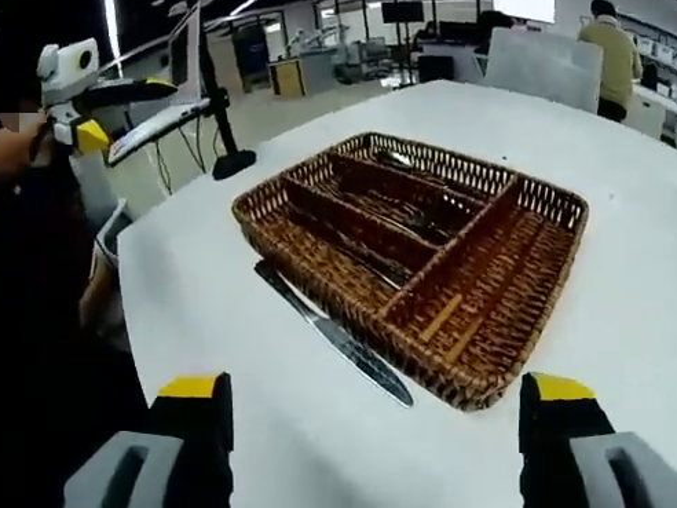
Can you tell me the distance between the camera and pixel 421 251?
0.24m

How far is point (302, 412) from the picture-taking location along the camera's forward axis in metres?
0.20

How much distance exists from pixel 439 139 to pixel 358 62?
520.1 centimetres

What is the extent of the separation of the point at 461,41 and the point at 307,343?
15.128ft

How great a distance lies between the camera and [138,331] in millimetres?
293

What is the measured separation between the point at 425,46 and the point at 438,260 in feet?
15.15

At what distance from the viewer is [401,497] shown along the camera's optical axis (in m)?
0.13

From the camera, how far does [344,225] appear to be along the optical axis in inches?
12.58

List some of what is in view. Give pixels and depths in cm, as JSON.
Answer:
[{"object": "knife", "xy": [335, 337], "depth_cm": 23.9}]

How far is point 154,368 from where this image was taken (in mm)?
249

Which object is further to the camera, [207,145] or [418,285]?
[207,145]

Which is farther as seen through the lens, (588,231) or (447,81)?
(447,81)

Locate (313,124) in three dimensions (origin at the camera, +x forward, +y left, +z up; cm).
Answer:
(70.2, 7.1, 33.4)

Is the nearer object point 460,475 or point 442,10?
point 460,475

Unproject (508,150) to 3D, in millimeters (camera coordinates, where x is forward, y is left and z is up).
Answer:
(433, -299, 187)

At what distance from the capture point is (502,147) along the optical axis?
1.454 feet

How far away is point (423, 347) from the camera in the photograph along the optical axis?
6.40 inches

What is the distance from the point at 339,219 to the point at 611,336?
30.6cm
